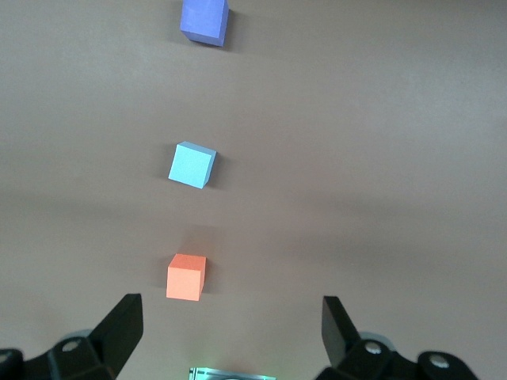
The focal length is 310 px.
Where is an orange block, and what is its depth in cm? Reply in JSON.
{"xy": [185, 271], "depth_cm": 55.6}
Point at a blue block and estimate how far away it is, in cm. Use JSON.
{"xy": [192, 162], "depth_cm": 50.3}
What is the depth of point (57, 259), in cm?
61.0
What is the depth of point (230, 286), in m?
0.626
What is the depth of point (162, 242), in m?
0.603
